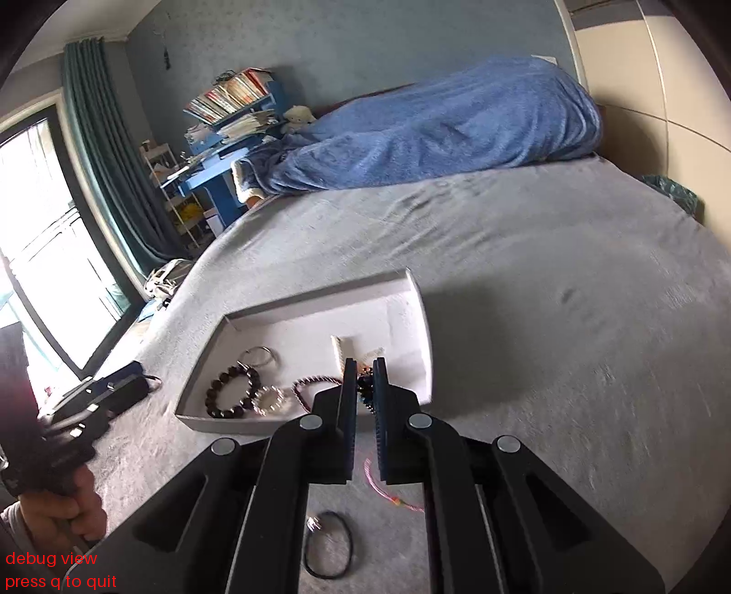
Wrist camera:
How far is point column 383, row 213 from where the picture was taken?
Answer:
The camera is 0.620 meters from point column 383, row 213.
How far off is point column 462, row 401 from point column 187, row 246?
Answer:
Close to 2.319 meters.
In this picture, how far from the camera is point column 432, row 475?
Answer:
It's 0.057 meters away.
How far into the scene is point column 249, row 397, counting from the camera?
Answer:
The depth is 0.290 meters.
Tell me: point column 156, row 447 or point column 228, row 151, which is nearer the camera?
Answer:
Point column 156, row 447, by the look of it.
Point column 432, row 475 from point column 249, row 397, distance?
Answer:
It's about 0.283 meters.
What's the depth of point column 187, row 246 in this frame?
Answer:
1.920 meters, roughly.
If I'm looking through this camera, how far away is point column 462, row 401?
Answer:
0.225 meters, roughly.
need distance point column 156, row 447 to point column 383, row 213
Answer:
My estimate is 0.624 meters.
